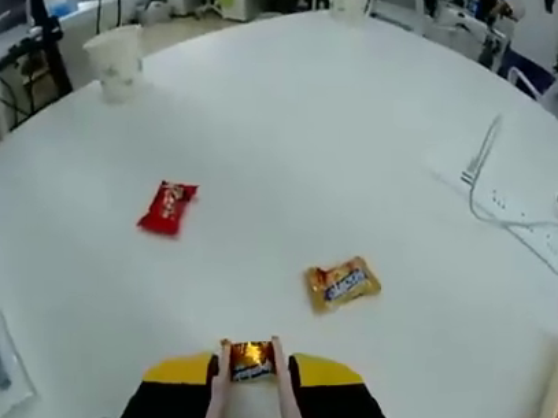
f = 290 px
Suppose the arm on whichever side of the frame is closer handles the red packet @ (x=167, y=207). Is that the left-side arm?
Yes.
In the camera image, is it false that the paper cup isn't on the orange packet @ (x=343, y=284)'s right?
No.
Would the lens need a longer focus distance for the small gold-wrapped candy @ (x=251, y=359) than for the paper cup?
No.
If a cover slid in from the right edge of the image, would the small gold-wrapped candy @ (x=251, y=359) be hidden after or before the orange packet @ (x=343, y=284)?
After.
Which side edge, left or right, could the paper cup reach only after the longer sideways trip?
Right.
